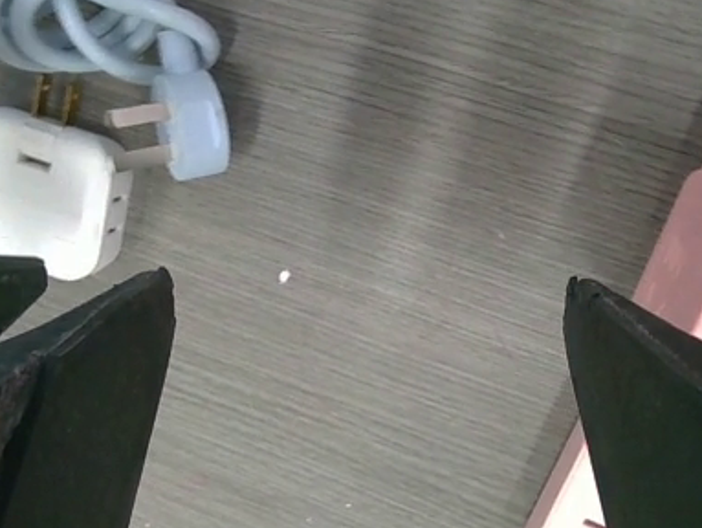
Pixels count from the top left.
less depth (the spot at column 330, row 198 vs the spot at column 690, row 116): the spot at column 690, row 116
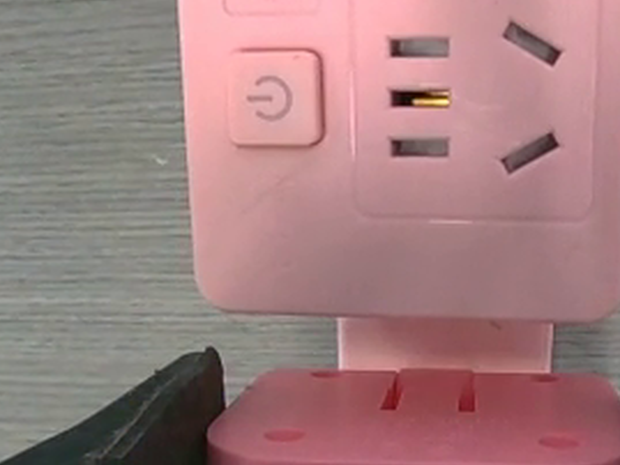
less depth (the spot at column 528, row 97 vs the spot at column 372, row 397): the spot at column 528, row 97
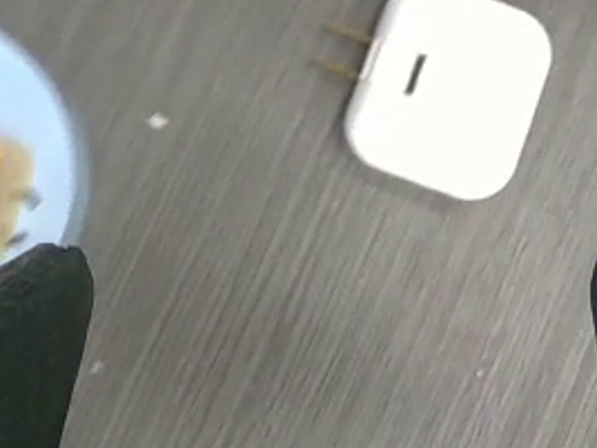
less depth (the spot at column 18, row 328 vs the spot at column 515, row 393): the spot at column 18, row 328
